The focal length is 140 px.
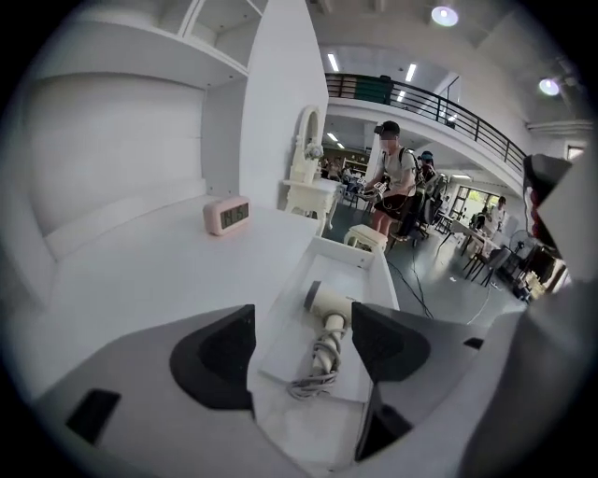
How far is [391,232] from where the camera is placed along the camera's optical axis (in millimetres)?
2564

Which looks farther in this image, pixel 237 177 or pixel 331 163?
pixel 331 163

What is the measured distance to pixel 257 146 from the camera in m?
0.82

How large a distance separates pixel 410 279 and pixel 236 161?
2091 mm

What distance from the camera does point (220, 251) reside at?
279 millimetres

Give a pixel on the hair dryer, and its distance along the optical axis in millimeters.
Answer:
(327,303), 272 millimeters

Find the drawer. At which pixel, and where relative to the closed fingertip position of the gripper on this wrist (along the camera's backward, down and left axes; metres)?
(390, 291), offset (-0.165, 0.071, -0.190)

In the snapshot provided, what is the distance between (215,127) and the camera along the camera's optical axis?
1.496 ft

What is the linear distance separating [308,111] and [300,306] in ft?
5.47

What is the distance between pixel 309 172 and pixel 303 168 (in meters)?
0.12

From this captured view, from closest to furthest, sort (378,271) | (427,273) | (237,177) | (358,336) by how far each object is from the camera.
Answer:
(358,336) < (378,271) < (237,177) < (427,273)

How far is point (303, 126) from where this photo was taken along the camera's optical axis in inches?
45.69

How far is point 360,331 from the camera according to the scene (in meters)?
0.07

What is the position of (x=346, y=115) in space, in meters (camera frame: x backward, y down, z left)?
(-2.843, -3.102, -1.124)

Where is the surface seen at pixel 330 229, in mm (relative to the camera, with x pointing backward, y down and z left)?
(-2347, -127, -478)

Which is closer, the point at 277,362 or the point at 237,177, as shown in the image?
the point at 277,362

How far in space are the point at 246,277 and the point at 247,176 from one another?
81.1 cm

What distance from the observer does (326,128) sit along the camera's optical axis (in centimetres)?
425.9

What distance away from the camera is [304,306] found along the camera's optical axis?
301 mm
